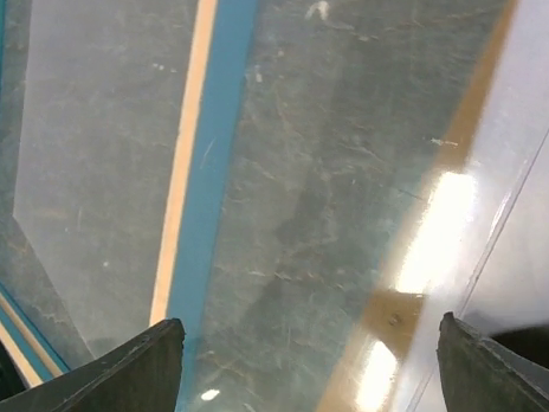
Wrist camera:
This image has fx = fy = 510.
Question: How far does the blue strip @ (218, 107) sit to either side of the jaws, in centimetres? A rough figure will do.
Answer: For the blue strip @ (218, 107): 4 cm left.

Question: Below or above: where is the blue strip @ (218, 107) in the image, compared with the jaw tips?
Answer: The blue strip @ (218, 107) appears above the jaw tips in the image.

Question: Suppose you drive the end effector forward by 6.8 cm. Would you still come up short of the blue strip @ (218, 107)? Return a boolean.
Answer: True

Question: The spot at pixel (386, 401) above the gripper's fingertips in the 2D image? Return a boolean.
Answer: False.

